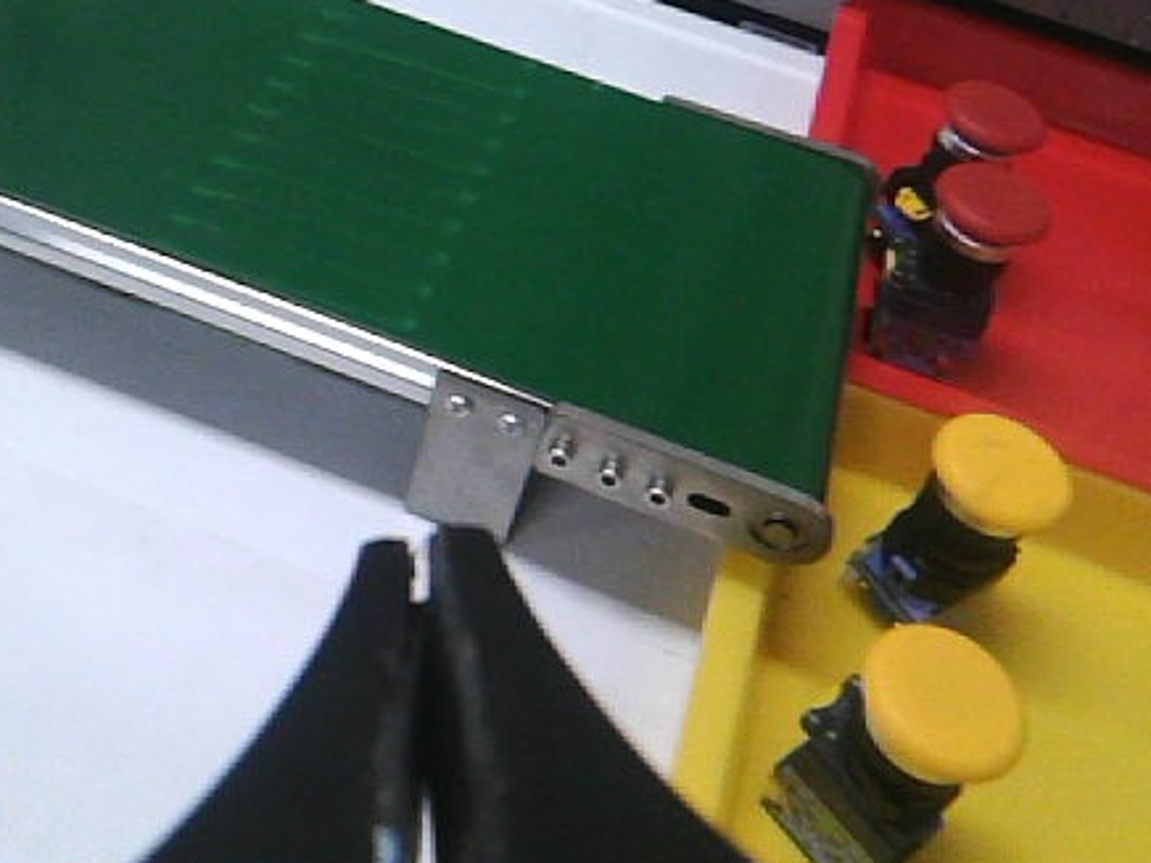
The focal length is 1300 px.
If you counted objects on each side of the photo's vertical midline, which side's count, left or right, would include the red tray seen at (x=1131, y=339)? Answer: right
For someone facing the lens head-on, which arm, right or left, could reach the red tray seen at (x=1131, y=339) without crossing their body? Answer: left
